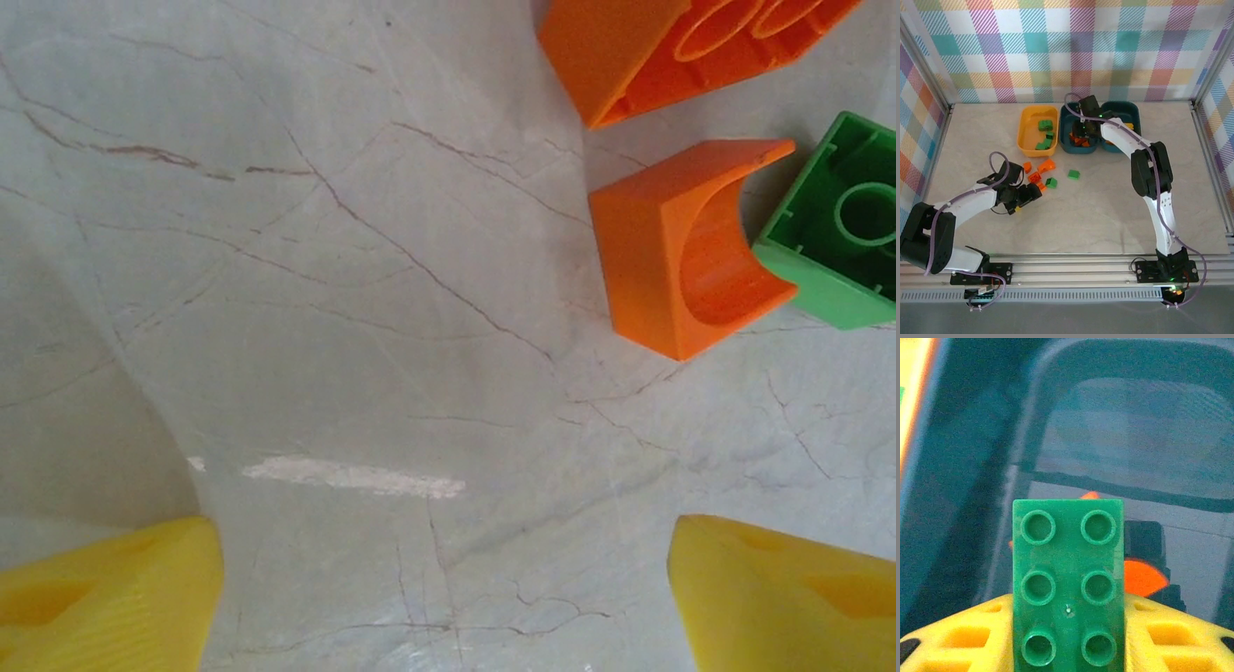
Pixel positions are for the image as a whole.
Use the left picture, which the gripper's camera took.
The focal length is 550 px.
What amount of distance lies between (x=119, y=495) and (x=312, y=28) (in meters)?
0.078

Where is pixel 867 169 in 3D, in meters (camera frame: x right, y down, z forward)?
(0.090, -0.035, 0.114)

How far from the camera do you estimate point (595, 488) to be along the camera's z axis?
0.431ft

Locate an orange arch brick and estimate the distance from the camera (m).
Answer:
(673, 259), 0.094 m

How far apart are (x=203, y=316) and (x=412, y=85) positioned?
0.048 meters

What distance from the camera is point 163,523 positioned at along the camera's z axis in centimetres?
8.6

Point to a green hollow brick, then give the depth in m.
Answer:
(841, 231), 0.110 m

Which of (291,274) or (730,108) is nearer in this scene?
(291,274)

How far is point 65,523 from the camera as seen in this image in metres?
0.085

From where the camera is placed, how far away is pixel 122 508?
88 mm

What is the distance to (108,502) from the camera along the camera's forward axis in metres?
0.087

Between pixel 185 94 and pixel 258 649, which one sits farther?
pixel 258 649

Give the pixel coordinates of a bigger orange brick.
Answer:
[657,42]

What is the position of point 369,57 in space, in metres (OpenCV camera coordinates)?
(-0.011, -0.042, 0.082)

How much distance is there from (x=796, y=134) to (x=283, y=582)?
0.145 meters

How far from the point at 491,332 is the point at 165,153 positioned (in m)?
0.062

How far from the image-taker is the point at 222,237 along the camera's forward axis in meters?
0.082

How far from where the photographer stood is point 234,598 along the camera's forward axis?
10.1cm

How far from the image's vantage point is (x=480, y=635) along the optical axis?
0.132 meters
